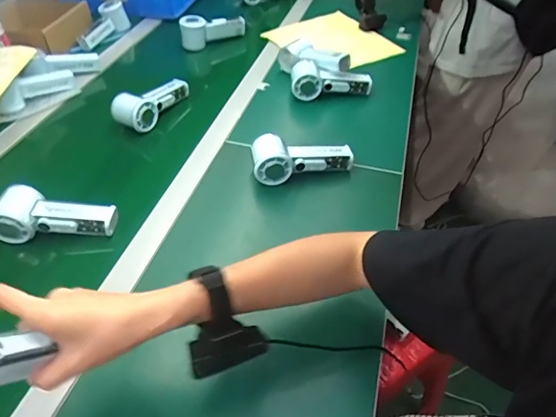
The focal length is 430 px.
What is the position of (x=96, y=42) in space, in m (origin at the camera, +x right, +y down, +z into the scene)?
(-0.428, -0.392, 1.004)

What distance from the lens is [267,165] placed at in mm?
621

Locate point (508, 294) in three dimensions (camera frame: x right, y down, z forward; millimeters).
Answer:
(150, 56, 276)

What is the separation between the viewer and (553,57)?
42.45 inches

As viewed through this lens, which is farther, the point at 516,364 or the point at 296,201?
the point at 296,201

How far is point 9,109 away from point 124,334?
0.658 metres

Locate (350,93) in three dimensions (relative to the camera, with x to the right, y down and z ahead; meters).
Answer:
(0.149, -0.235, 0.870)

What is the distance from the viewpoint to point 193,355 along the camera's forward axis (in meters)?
0.384

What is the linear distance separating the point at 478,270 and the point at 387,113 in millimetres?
747

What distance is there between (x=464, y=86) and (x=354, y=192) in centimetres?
57.9

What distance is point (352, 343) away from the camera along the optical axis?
1.618 feet

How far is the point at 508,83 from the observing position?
1.027 meters

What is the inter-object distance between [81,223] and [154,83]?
673 mm

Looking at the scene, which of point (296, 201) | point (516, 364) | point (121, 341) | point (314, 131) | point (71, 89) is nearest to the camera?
point (516, 364)

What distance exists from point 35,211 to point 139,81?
0.684m

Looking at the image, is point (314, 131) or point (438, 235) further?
point (314, 131)

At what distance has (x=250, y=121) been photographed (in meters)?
1.029

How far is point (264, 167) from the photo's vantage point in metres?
0.621

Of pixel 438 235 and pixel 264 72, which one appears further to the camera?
pixel 264 72

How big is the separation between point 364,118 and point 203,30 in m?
0.433

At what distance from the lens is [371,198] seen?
693 mm

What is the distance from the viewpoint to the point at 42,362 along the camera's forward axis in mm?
337

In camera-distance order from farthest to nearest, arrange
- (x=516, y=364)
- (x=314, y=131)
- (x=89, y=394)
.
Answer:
(x=314, y=131) > (x=89, y=394) > (x=516, y=364)
